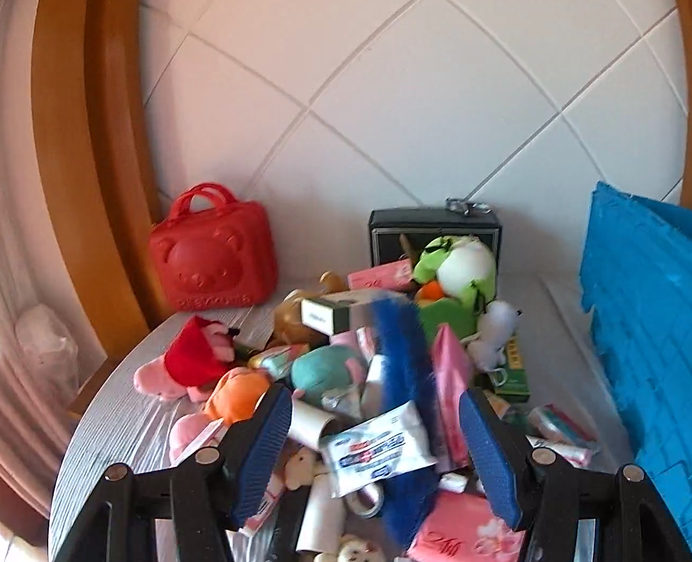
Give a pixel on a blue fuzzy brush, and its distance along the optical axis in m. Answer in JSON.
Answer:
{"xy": [403, 372], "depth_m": 0.344}

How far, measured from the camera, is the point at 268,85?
0.626 metres

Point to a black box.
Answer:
[433, 231]

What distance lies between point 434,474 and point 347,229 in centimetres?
58.4

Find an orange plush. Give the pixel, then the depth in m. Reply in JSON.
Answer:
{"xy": [236, 391], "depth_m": 0.391}

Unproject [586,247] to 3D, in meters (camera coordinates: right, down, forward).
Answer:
(0.427, -0.069, 0.476)

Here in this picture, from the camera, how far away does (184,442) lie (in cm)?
31.3

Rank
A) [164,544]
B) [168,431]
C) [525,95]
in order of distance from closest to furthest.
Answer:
[164,544]
[168,431]
[525,95]

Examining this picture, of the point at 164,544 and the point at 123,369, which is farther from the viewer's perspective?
the point at 123,369

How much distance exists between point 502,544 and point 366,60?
2.663 feet

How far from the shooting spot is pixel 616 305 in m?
0.337

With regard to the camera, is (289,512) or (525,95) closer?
(289,512)

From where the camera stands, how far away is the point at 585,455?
23.8cm

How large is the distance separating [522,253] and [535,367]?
0.366 meters

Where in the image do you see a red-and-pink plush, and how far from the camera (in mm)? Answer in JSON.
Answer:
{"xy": [185, 362], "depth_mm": 441}

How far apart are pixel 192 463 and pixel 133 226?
0.818 m

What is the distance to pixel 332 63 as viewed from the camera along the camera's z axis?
23.32 inches

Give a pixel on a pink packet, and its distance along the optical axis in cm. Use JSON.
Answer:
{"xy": [467, 536], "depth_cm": 22.4}

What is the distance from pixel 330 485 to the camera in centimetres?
31.0

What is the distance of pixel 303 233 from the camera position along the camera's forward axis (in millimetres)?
781

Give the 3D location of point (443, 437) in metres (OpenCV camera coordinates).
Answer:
(0.099, 0.161, 0.302)

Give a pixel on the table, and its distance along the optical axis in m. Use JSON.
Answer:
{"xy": [104, 436], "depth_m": 0.416}

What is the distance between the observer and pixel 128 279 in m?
0.733
